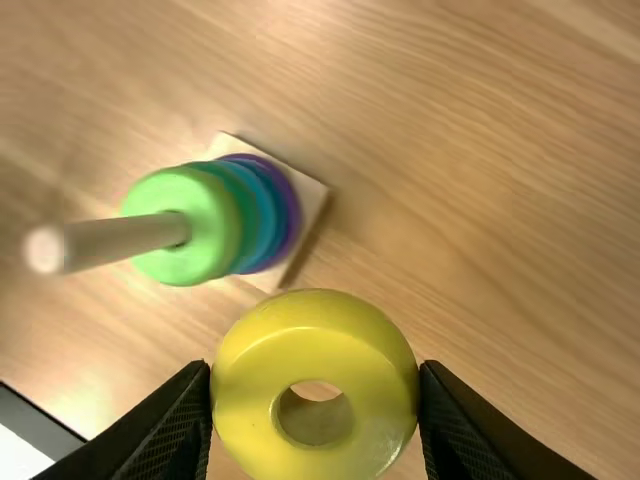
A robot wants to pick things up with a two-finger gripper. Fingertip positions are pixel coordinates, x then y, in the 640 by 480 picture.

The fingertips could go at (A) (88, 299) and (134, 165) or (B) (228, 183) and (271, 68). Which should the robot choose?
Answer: A

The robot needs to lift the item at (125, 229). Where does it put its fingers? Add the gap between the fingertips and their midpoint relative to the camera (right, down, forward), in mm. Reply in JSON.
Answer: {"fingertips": [[109, 184], [131, 292]], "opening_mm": 37, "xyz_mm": [-64, -1, 129]}

